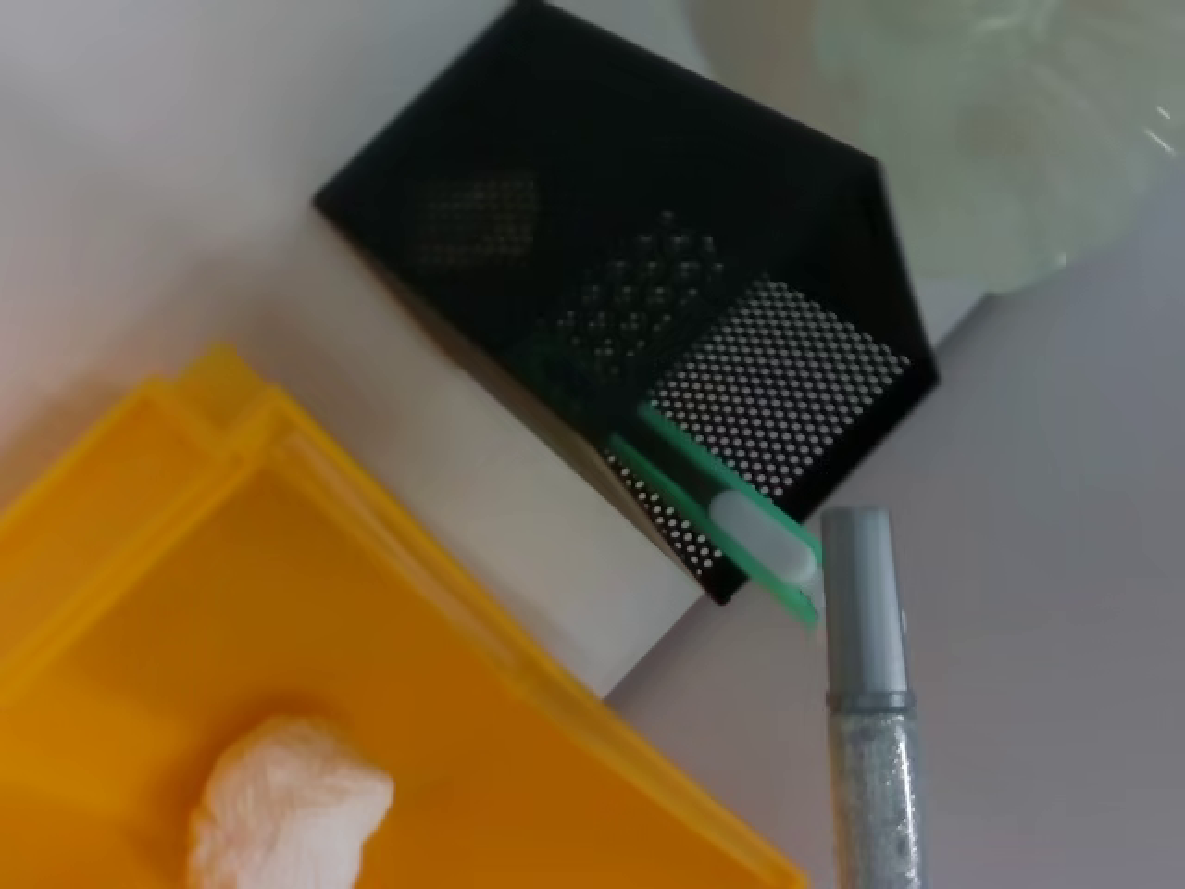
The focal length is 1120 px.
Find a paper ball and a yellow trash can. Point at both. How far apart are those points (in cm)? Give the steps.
Paper ball: at (289, 808), depth ~ 29.9 cm
Yellow trash can: at (278, 610), depth ~ 30.9 cm
Difference in the image plane ~ 5.1 cm
Depth difference = 30.9 - 29.9 = 1.0 cm
Total distance = sqrt(difference in the image plane**2 + depth difference**2) = sqrt(5.1**2 + 1.0**2) = 5.2 cm
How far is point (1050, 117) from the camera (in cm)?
38.2
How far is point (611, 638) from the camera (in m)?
0.433
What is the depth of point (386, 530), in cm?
20.2
